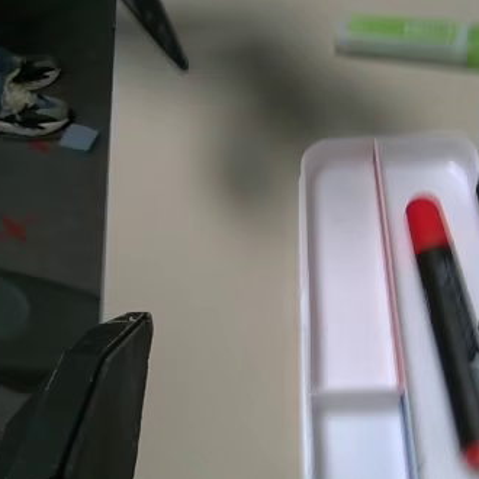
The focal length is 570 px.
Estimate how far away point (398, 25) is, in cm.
33.9
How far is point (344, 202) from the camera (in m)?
0.28
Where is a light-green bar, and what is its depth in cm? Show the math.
Location: (424, 38)
Edges: (421, 63), (425, 19)
Apparent size = √((425 − 421)² + (63 − 19)²) = 44 px
Actual size ≈ 2.7 cm
Depth = focal length × actual size / apparent size = 570 × 2.7 / 44 = 35.0 cm
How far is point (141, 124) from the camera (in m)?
0.32
